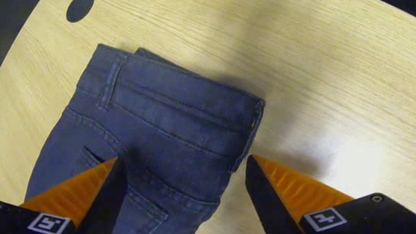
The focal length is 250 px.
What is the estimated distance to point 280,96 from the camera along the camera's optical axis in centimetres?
20.1

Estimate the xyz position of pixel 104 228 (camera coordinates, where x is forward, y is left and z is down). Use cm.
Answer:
(10.6, 4.9, 7.0)

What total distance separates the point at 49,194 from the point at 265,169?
0.121 metres

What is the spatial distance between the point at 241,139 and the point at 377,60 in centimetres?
14.8

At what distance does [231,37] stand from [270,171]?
147 millimetres

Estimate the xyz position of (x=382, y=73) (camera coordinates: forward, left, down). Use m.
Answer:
(0.176, -0.161, -0.032)

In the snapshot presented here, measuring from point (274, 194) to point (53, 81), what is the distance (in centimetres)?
30.5

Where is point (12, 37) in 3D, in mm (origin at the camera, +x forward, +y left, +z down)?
(300, 344, -138)

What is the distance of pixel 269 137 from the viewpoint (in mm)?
201

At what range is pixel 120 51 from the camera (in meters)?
0.218

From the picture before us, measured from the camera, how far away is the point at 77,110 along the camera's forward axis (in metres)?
0.236

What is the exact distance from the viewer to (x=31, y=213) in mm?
73

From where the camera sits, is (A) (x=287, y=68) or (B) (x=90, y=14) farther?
(B) (x=90, y=14)

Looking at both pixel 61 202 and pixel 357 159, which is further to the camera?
pixel 357 159

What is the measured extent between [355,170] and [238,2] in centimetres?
21.5

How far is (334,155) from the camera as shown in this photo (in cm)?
18.4

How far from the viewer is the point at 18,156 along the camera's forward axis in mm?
290

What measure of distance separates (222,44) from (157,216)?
0.189m

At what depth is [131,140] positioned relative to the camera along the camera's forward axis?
0.211m

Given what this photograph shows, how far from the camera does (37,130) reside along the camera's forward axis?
0.280 m

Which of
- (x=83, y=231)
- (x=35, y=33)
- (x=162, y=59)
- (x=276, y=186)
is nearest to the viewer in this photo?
(x=83, y=231)

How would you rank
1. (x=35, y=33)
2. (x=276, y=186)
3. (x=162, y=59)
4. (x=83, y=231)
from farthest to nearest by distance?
(x=35, y=33) > (x=162, y=59) > (x=276, y=186) > (x=83, y=231)

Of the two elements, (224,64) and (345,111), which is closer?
(345,111)
